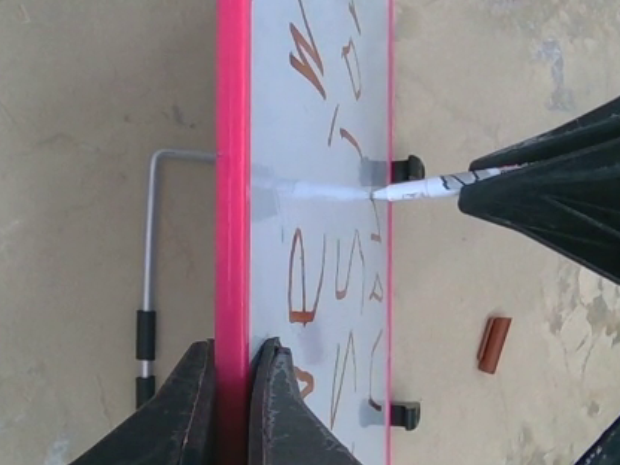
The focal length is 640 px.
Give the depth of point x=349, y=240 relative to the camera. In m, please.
That's 0.251 meters.
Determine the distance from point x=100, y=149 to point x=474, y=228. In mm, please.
Roughly 259 millimeters.
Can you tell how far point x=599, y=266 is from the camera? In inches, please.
Approximately 10.8 inches.
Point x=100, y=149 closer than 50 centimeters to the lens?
Yes.
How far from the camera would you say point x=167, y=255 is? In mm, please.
Maybe 350 millimeters.
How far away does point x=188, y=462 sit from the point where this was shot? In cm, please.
Depth: 8.1 centimeters.
